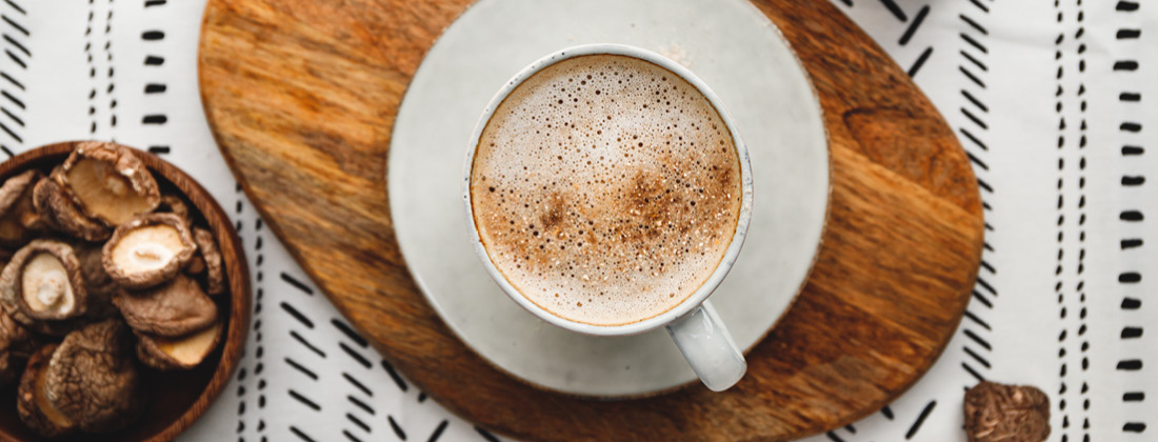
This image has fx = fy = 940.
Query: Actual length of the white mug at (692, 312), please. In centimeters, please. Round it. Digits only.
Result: 11
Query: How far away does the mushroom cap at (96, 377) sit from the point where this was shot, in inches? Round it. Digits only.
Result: 14
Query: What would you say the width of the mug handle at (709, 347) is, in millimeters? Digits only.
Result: 15
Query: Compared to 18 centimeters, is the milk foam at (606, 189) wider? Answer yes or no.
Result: no
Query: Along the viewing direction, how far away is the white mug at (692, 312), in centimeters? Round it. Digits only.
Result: 28
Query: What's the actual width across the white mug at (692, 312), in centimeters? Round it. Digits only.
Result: 8
